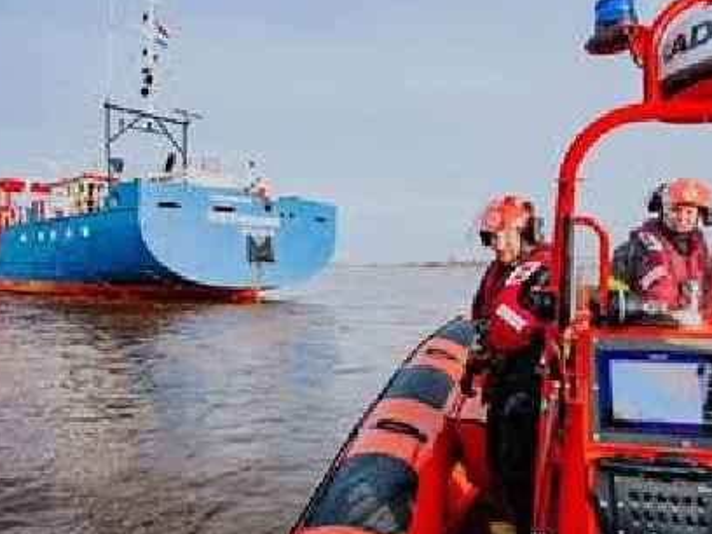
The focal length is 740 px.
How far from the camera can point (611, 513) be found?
6.44 ft

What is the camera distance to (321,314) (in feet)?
65.1

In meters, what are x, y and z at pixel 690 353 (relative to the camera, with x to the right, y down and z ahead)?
(0.98, 0.26, 2.18)

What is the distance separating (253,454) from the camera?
19.4 feet

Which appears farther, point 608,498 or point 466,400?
point 466,400

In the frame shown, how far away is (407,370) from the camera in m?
4.88

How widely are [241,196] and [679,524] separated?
21.0 meters

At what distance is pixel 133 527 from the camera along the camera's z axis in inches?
174

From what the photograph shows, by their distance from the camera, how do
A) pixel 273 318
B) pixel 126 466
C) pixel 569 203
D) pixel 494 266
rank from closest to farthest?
pixel 569 203 < pixel 494 266 < pixel 126 466 < pixel 273 318

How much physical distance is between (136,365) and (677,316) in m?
8.99

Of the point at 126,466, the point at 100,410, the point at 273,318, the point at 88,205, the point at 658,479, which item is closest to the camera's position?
the point at 658,479

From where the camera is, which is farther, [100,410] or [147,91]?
[147,91]

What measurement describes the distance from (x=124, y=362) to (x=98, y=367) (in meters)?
0.48

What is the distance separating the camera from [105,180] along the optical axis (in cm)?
2580

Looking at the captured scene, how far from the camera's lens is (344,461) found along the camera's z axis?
3.35 meters

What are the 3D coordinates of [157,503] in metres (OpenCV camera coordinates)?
(-1.29, 1.55, 4.84)

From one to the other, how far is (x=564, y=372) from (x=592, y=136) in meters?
0.74

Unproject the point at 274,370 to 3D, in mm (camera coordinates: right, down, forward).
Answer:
(-1105, 1417, 10104)

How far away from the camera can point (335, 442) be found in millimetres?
6434

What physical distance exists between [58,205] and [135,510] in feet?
78.7

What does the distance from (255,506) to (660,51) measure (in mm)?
3737

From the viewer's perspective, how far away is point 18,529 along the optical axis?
14.3ft

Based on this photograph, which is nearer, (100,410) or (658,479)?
(658,479)
